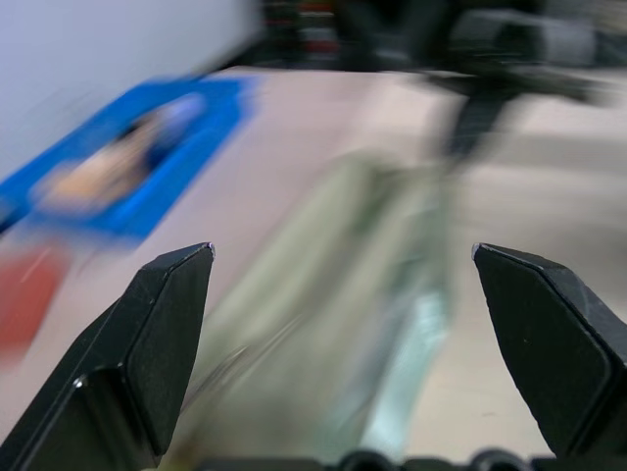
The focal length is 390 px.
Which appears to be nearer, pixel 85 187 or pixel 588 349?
pixel 588 349

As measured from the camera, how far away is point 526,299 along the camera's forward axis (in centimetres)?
8.1

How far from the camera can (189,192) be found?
535 mm

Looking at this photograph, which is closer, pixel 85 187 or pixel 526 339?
pixel 526 339

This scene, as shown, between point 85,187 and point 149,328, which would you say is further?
point 85,187

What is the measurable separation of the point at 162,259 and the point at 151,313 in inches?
0.83

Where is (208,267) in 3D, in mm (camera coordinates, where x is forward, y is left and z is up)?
(102, 28, -8)

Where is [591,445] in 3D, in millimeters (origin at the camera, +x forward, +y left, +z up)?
(64, -47, -35)

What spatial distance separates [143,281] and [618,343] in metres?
0.08

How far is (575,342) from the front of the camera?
6.6 cm

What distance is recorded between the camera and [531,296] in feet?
0.26

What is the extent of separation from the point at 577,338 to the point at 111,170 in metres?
0.59

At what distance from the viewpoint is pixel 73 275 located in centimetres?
46.2

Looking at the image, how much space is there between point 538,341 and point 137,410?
0.08m

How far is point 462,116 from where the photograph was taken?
0.739 feet

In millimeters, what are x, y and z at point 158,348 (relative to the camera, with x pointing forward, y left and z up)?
(68, 27, -20)

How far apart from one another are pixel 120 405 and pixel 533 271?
8.2 centimetres

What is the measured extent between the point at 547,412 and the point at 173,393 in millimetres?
73

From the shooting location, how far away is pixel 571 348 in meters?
0.07

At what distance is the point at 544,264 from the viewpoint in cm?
8.1

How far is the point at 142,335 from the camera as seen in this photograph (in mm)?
63
